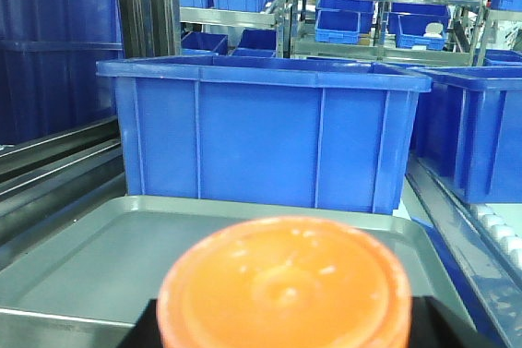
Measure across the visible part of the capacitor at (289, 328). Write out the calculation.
Actual size ~ 4.3 cm
Endpoints: (159, 328), (409, 328)
Apparent size = 409 - 159 = 250 px
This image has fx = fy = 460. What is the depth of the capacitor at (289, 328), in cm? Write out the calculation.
Distance = focal length * actual size / apparent size = 460 * 4.3 / 250 = 7.9 cm
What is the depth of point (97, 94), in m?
0.982
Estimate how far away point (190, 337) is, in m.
0.075
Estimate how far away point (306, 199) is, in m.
0.541
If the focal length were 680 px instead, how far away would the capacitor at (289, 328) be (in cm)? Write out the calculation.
Distance = focal length * actual size / apparent size = 680 * 4.3 / 250 = 11.7 cm
